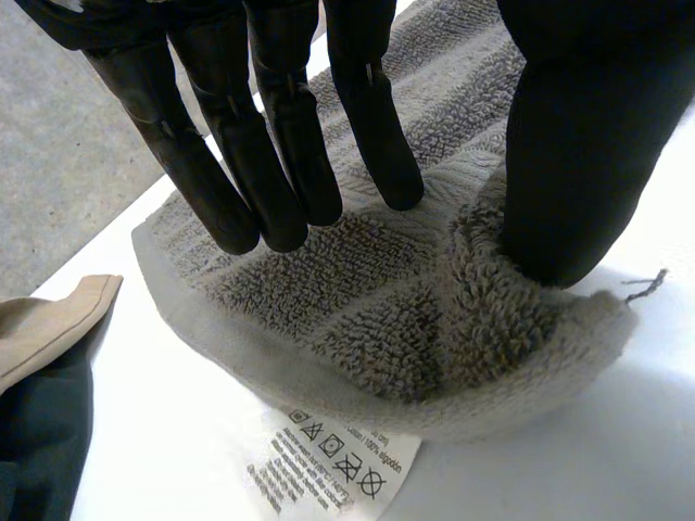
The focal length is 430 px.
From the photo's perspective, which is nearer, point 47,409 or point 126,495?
point 126,495

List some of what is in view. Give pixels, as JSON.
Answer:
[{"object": "white care label", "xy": [326, 461]}]

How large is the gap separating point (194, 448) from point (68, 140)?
0.479m

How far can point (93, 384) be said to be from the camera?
0.683 feet

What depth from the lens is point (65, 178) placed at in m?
0.489

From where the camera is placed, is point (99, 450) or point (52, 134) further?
point (52, 134)

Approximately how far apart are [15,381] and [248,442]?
11.9 cm

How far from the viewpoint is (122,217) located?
0.510m

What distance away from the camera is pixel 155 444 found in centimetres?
15.4

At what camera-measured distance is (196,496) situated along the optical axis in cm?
12.9

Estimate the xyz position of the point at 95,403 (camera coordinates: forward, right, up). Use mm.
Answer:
(195, -117, -64)

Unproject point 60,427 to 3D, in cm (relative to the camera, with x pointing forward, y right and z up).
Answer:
(17.4, -11.9, -6.7)

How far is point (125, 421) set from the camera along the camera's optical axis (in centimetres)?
17.4

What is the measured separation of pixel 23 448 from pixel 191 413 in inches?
2.67

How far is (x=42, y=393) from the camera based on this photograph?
0.186m

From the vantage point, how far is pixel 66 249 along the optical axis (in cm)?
50.1

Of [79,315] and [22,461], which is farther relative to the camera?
[79,315]

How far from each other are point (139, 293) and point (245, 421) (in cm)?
15.8
